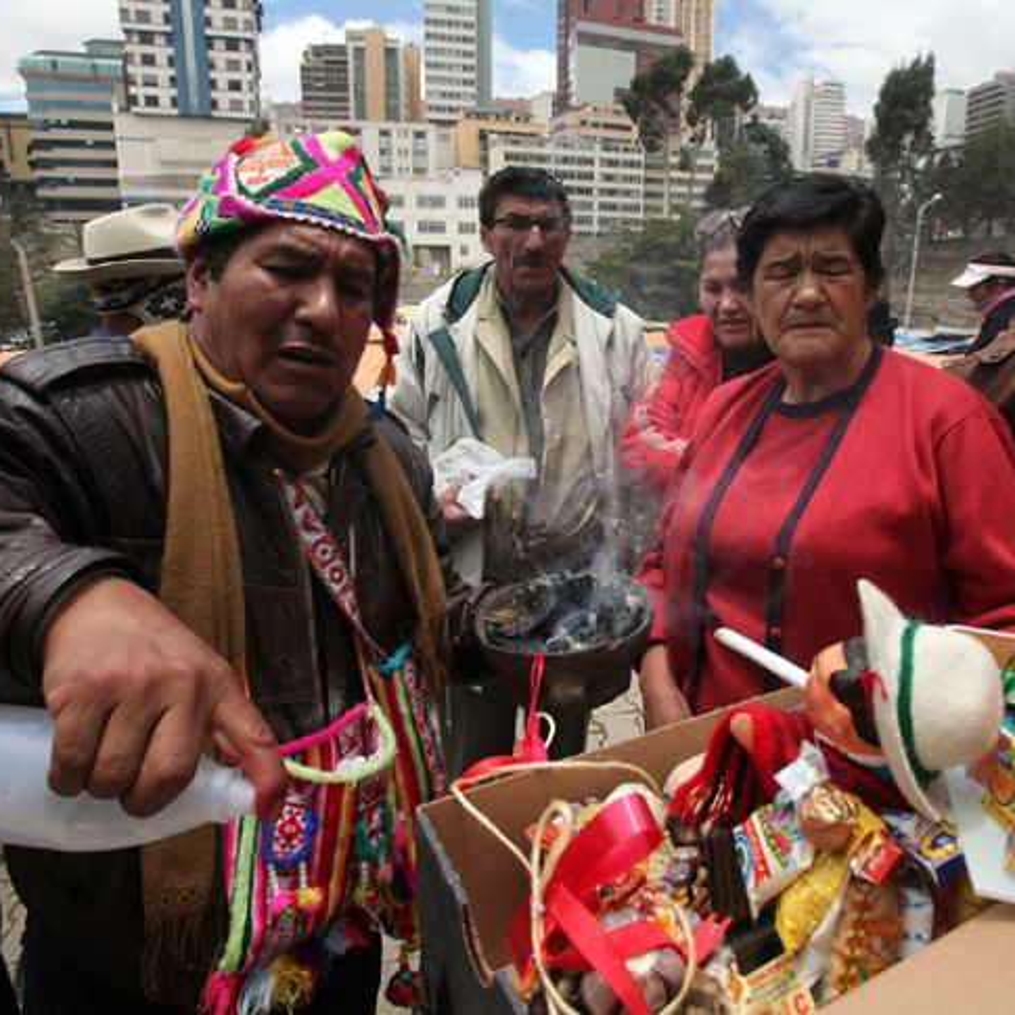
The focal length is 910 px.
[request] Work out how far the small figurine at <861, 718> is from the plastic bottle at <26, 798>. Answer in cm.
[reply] They're about 64.3cm apart.
